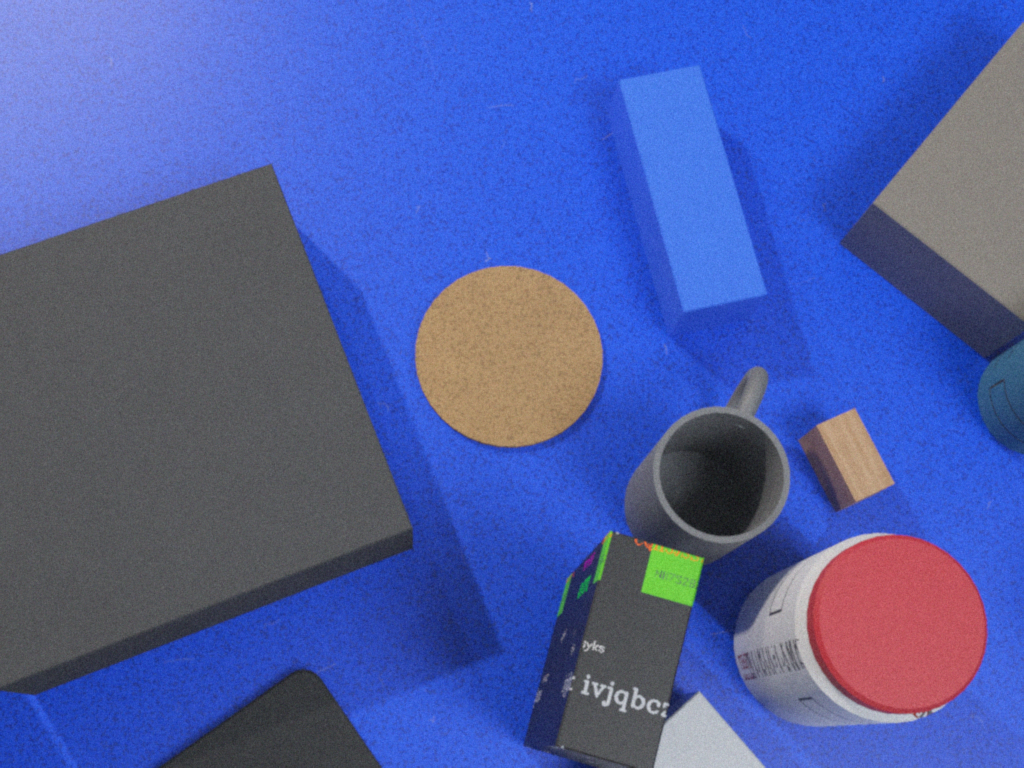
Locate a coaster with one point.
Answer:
[508, 356]

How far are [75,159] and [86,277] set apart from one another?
0.119m

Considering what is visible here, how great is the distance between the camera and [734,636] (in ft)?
2.351

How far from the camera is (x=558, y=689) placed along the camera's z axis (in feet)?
1.947

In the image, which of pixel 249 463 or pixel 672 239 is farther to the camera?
pixel 672 239

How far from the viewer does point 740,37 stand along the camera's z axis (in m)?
0.813

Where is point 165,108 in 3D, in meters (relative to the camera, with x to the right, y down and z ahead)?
(-0.195, -0.155, 0.777)

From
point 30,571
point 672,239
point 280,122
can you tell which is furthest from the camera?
point 280,122

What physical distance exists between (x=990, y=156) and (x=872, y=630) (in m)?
0.291

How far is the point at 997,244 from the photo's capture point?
72.3 cm

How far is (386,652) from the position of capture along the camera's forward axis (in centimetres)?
70.9

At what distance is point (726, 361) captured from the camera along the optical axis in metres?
0.762

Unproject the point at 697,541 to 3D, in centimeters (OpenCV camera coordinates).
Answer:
(8.7, 7.4, 65.0)

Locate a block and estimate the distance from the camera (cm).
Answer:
[685, 201], 73.5 cm

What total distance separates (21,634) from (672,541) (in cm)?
30.8

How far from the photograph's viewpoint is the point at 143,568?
2.113 ft

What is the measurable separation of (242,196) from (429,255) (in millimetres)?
117

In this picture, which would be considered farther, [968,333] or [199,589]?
[968,333]

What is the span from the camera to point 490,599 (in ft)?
2.362
